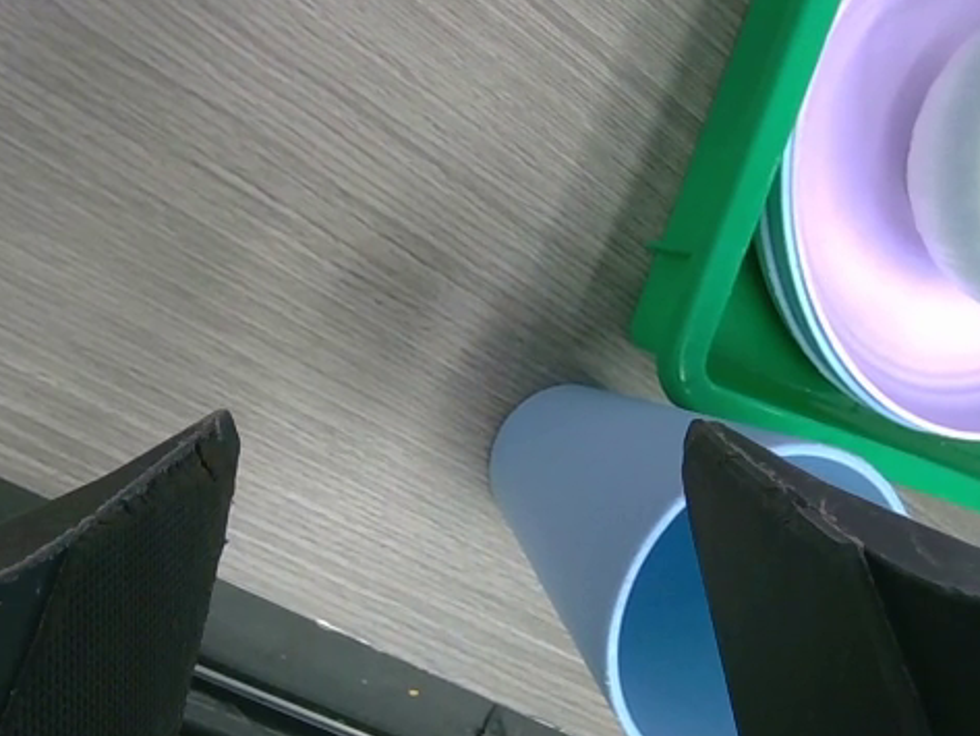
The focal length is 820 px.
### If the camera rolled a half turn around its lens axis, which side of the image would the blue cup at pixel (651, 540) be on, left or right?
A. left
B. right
A

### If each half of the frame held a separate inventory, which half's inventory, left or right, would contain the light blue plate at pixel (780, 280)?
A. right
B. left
A

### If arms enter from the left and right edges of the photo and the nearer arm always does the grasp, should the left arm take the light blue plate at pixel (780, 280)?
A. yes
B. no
B

